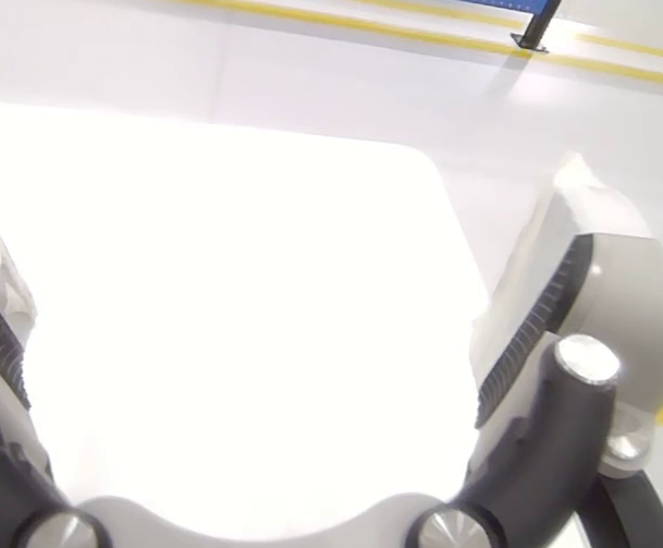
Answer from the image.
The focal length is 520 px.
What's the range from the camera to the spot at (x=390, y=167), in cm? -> 46.5
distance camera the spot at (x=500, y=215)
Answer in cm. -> 151.5
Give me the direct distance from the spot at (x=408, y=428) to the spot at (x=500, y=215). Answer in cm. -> 130.0
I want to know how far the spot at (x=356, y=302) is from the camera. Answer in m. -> 0.364
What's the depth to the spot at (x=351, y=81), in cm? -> 176.6
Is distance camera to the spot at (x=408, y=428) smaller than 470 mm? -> yes
